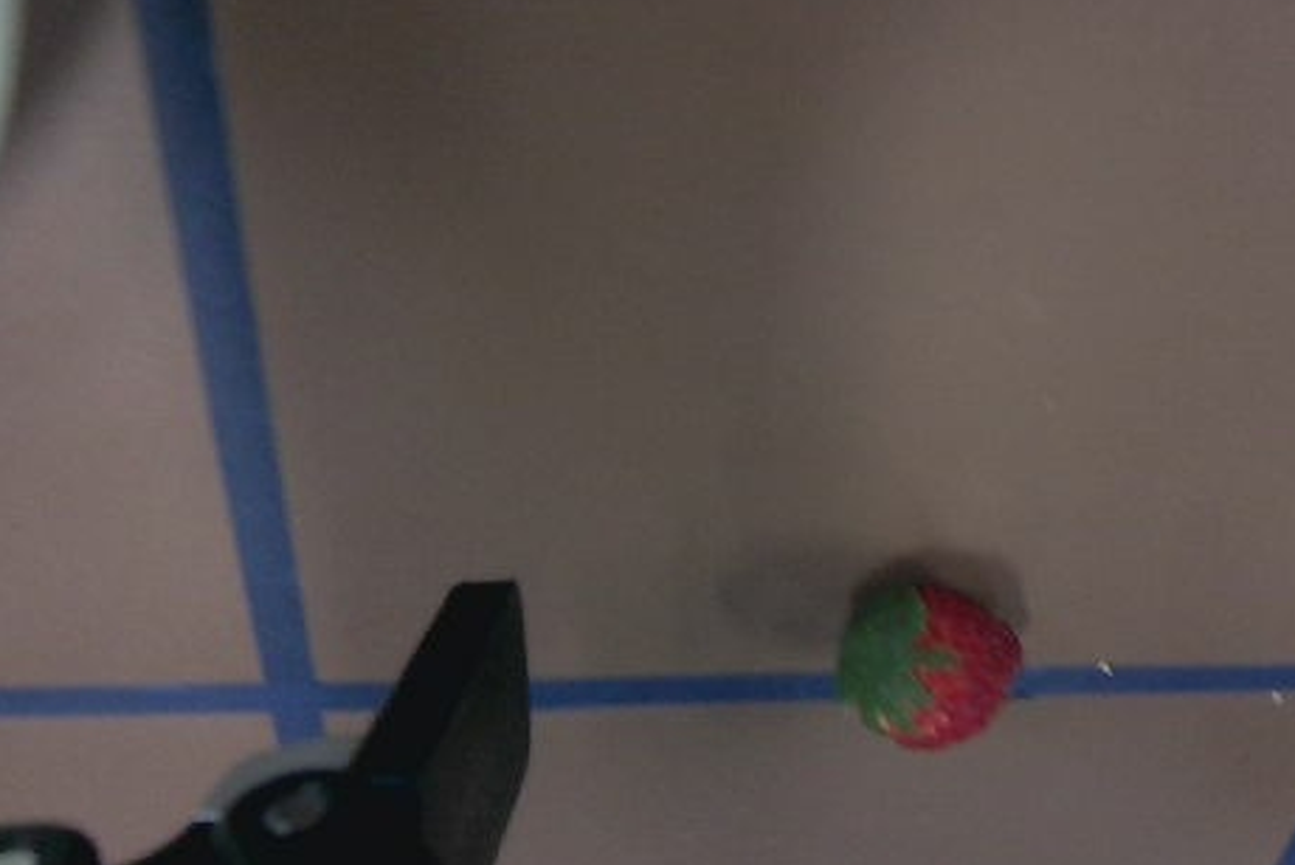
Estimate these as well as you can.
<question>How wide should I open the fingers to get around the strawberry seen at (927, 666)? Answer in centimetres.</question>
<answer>Somewhere near 3.1 cm.</answer>
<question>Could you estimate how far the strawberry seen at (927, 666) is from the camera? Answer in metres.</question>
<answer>About 0.239 m.</answer>
